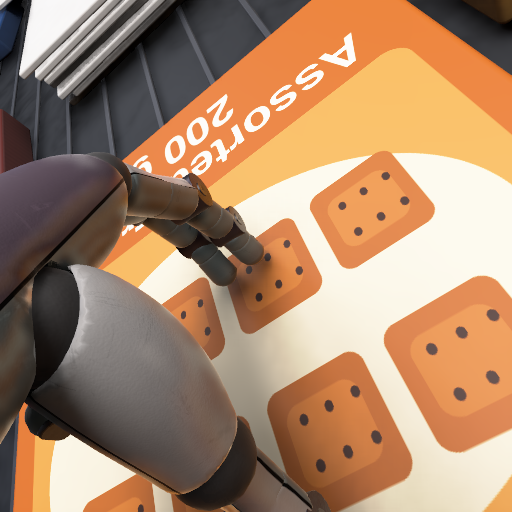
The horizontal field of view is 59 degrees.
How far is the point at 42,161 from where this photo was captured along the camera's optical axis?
0.106m

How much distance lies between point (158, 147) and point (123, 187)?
238 mm

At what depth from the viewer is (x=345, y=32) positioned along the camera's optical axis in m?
0.281

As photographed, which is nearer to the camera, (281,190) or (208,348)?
(208,348)

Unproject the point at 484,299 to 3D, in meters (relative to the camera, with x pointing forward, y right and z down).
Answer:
(0.166, 0.083, 0.016)

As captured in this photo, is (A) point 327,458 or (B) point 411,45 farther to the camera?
(B) point 411,45

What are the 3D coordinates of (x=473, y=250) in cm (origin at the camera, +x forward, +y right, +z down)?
(17.6, 8.4, -0.2)

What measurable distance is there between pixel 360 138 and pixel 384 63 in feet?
0.165

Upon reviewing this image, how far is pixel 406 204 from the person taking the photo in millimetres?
202

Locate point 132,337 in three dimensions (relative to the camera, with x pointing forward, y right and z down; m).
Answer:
(0.083, -0.023, 0.015)

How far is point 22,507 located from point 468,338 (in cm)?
25.0

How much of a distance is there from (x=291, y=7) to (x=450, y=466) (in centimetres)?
42.4

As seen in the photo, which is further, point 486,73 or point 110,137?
point 110,137

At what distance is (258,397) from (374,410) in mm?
53

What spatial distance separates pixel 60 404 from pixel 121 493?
16.7 centimetres

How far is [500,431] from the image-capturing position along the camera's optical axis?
14.6 centimetres

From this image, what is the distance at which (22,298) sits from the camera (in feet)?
0.240

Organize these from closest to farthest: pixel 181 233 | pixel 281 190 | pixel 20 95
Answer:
pixel 181 233
pixel 281 190
pixel 20 95

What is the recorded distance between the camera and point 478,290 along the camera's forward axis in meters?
0.169

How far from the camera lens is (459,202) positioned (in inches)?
7.42

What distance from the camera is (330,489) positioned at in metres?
0.166

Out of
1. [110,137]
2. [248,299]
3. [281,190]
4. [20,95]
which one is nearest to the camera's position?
[248,299]

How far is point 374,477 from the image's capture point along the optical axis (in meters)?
0.160
